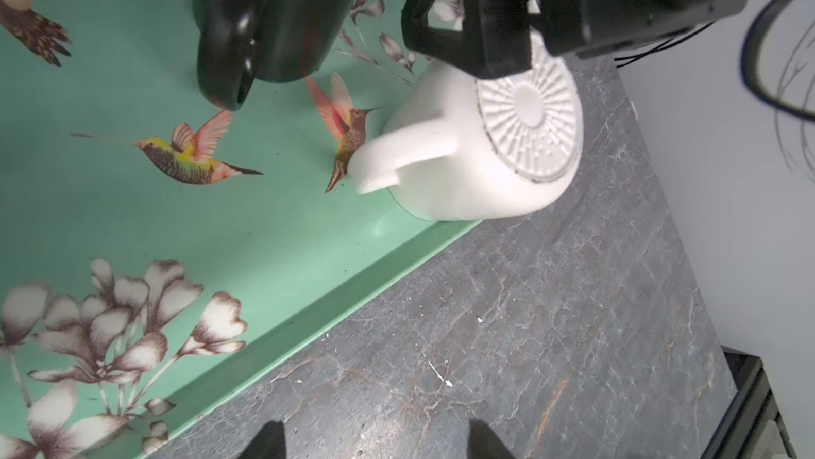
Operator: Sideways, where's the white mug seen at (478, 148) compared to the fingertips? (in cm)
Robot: 4.6 centimeters to the right, approximately.
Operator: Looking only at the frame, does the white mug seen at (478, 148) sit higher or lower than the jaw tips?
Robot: In the frame, the white mug seen at (478, 148) appears higher than the jaw tips.
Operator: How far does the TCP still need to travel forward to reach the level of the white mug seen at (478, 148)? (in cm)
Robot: About 8.7 centimeters, forward only.
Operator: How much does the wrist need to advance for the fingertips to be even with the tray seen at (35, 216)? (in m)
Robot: 0.081 meters.
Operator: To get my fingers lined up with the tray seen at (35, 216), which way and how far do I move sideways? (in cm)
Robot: About 14.9 centimeters to the left.
